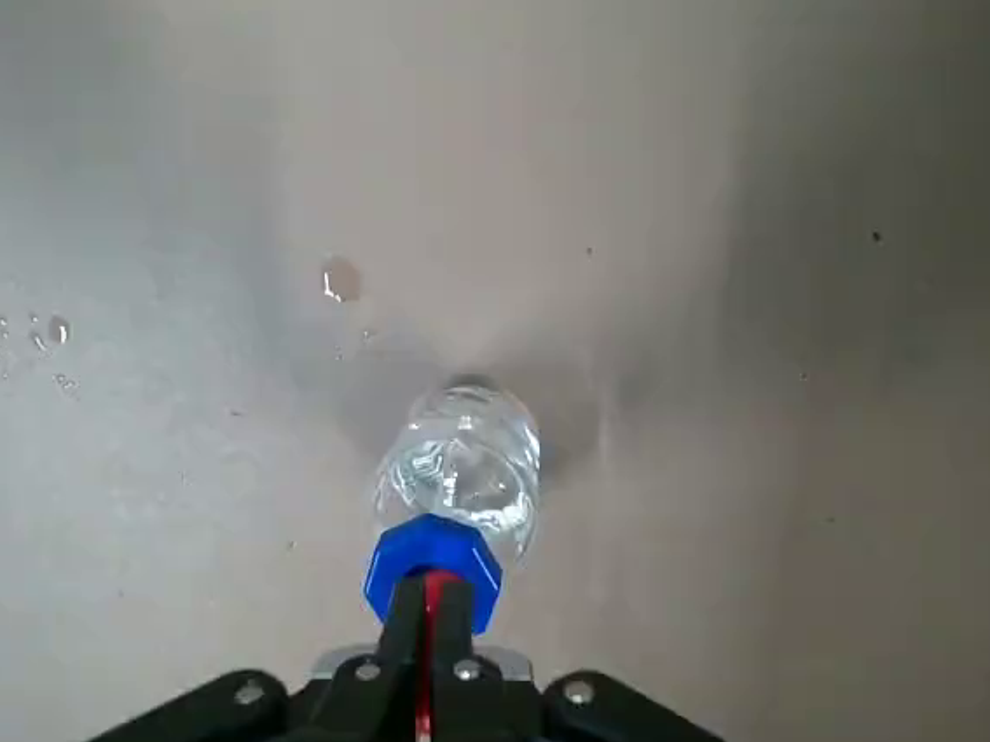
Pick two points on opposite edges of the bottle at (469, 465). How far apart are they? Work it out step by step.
Real size ≈ 5.1 cm
Edge pixels: (395, 440), (537, 489)
Size in pixels = √((537 - 395)² + (489 - 440)²) = 150 px
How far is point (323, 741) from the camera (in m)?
0.084
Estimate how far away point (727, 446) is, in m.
0.267
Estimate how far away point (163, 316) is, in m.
0.279
